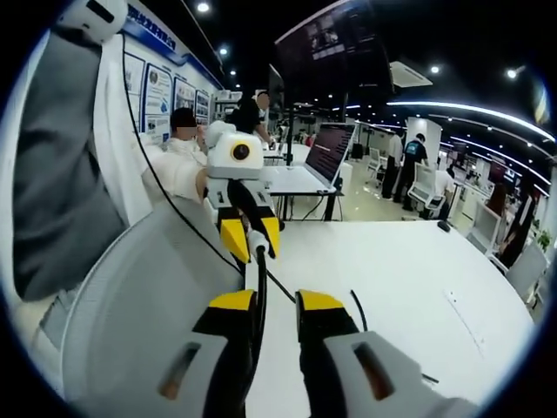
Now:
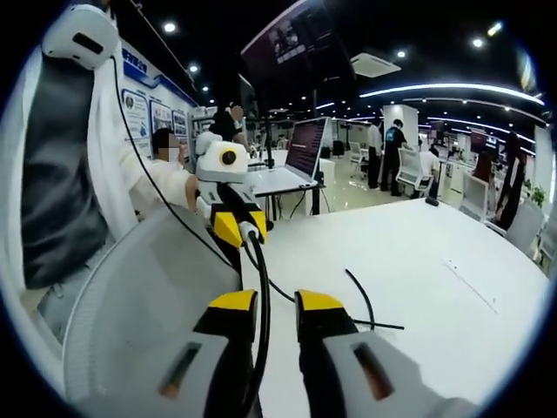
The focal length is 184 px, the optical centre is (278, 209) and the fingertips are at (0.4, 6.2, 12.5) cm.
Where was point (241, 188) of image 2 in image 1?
[255, 186]
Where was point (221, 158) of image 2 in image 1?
[232, 152]
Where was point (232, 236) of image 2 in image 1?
[238, 249]
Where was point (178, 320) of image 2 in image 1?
[179, 323]
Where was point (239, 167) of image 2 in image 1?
[253, 163]
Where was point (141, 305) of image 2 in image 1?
[140, 306]
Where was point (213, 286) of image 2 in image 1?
[215, 288]
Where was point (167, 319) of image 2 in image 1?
[165, 322]
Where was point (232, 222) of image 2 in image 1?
[240, 232]
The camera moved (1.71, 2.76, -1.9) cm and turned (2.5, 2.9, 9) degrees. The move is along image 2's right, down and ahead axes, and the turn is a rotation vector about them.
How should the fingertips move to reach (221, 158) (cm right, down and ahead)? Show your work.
In image 1: (232, 152)
Lens distortion: too large to triangulate
Estimated depth ≈ 25.4 cm
Right of the camera ≈ -8.4 cm
Down from the camera ≈ -7.6 cm
Offset = (right, down, depth) − fingertips = (-8.4, -7.6, 25.4) − (0.4, 6.2, 12.5) = (-8.8, -13.8, 12.9) cm
If I closed now, would that point be between the fingertips? no
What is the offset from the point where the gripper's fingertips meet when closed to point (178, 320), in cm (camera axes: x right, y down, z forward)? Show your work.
In image 1: (179, 323)
Lens distortion: too large to triangulate
Estimated depth ≈ 20.0 cm
Right of the camera ≈ -14.4 cm
Down from the camera ≈ 16.0 cm
Offset = (right, down, depth) − fingertips = (-14.4, 16.0, 20.0) − (0.4, 6.2, 12.5) = (-14.8, 9.8, 7.5) cm
If I closed now, would that point be between the fingertips? no
